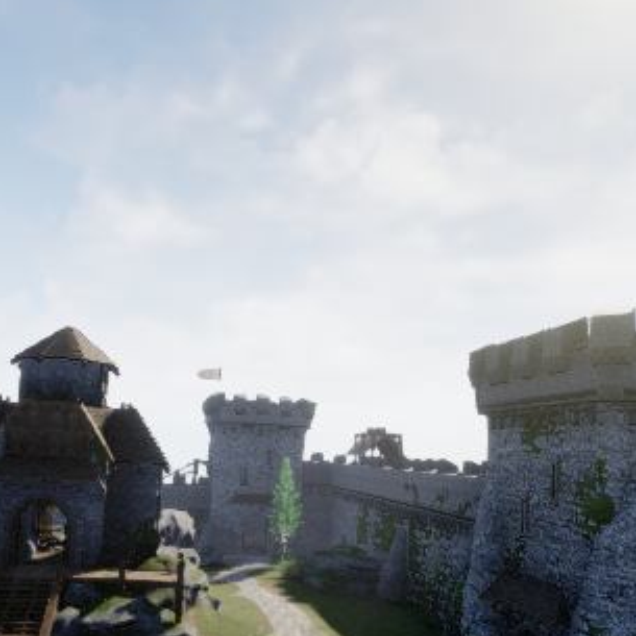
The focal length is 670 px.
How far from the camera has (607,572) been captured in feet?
78.2

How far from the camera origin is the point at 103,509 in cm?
3485

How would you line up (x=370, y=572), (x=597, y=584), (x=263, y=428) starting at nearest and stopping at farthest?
1. (x=597, y=584)
2. (x=370, y=572)
3. (x=263, y=428)

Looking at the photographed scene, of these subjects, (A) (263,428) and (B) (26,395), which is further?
(A) (263,428)

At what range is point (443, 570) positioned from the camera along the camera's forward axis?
1752 inches

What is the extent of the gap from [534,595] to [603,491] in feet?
19.2

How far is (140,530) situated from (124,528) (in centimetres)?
98

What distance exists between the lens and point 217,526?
69.5 meters

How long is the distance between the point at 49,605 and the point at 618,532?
24893 millimetres

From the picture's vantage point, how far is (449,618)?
3851cm

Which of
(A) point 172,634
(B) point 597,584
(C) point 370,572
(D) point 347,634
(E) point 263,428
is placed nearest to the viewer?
(B) point 597,584

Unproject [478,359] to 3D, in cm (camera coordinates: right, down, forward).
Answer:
(824, 251, 3495)

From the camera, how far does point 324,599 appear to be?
160ft

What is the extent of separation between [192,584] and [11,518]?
35.2 ft

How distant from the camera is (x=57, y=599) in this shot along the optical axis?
29.8 m

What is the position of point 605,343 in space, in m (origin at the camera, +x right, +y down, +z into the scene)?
(10.51, 1.19, 25.10)

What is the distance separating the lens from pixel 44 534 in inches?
1716

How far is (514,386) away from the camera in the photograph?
31.4m

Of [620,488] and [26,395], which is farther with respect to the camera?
[26,395]

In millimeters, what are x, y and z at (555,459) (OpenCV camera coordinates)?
(9982, 6233, 27995)

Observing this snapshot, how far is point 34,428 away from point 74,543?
657 centimetres

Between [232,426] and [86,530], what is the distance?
37.6m

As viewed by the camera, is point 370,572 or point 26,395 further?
point 370,572
